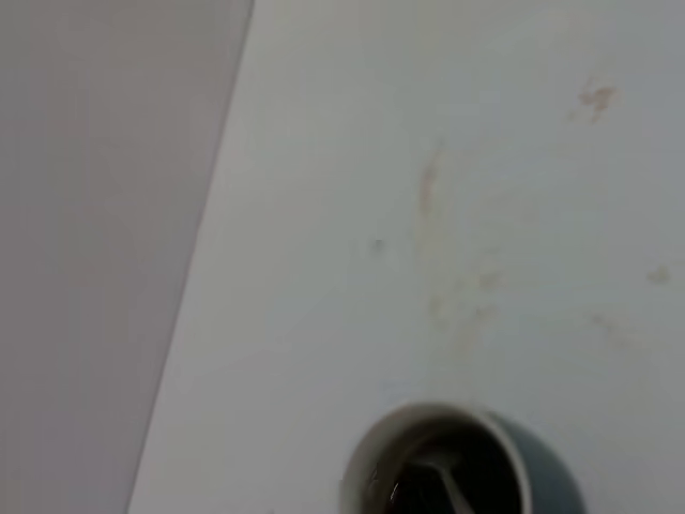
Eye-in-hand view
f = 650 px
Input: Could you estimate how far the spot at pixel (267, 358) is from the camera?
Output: I'd say 43.3 cm.
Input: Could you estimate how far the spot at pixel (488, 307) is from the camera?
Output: I'd say 36.7 cm.
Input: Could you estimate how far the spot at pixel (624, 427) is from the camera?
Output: I'd say 30.4 cm.
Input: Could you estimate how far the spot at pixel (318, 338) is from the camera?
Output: I'd say 41.7 cm.
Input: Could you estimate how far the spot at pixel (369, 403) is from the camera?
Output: I'd say 37.8 cm.
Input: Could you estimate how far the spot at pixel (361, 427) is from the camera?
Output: I'd say 37.3 cm.
